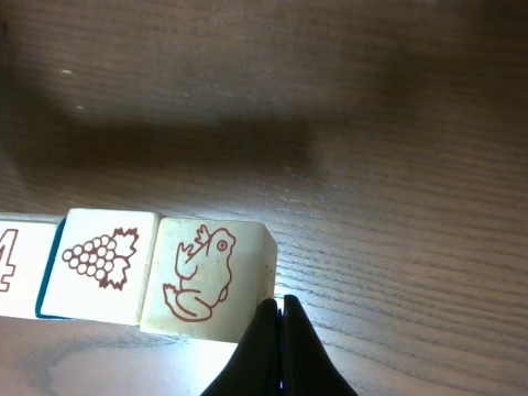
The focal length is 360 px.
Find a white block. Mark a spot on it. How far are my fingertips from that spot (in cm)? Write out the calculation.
Where the fingertips would meet: pixel (269, 327), depth ≈ 9.5 cm
White block: pixel (213, 263), depth ≈ 9.3 cm
Forward = object depth - fingertip depth = 9.3 - 9.5 = -0.2 cm
Right of the fingertips ≈ -1.5 cm
Down from the fingertips ≈ -1.7 cm
Straight-line distance = sqrt(forward^2 + right^2 + down^2) = sqrt((-0.2)^2 + (-1.5)^2 + (-1.7)^2) = 2.3 cm
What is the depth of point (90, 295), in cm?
9.3
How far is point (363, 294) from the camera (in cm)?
16.9
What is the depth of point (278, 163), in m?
0.164
